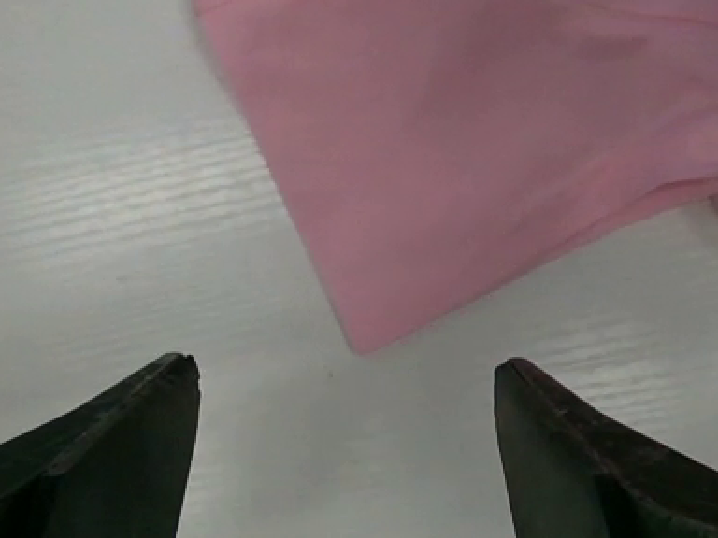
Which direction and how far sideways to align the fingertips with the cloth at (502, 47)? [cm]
right 4.9 centimeters
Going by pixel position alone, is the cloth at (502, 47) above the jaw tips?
yes
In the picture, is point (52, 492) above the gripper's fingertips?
no
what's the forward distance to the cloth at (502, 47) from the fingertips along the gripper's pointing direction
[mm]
137 millimeters
